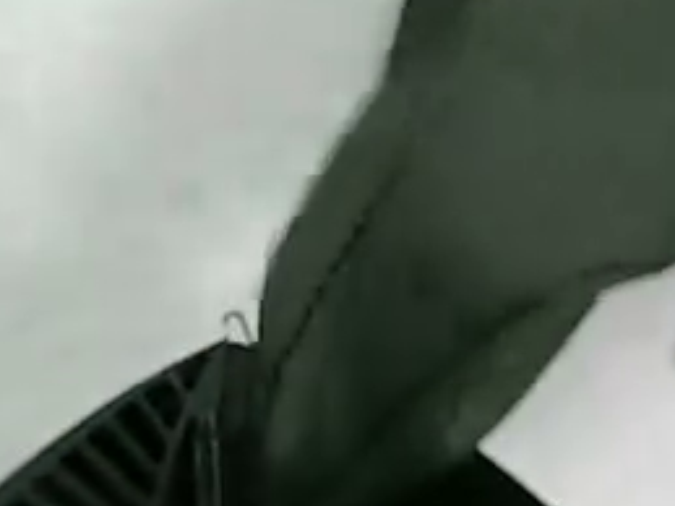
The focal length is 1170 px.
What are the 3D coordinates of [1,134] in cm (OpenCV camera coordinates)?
(-4.5, -1.6, 15.5)

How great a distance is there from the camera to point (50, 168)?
0.509 ft

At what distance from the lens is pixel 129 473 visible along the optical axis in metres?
0.11

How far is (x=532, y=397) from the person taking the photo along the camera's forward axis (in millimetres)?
152

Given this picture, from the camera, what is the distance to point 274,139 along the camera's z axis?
14.9 centimetres

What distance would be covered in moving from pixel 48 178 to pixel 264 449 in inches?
2.23

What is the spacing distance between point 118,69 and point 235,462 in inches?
2.24

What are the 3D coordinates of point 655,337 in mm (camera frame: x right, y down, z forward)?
(40, 11, 147)

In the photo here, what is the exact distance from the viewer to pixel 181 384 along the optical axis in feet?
0.41

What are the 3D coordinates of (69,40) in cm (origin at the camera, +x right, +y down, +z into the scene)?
(-3.4, -2.7, 15.0)

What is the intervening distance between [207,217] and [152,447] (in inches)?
1.78

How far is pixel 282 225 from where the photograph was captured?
15.0 cm

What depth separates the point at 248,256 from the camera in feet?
0.50

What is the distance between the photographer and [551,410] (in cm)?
15.2

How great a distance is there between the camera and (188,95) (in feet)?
0.49

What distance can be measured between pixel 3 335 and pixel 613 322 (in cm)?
8.2

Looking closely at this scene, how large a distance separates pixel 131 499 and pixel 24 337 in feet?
0.21
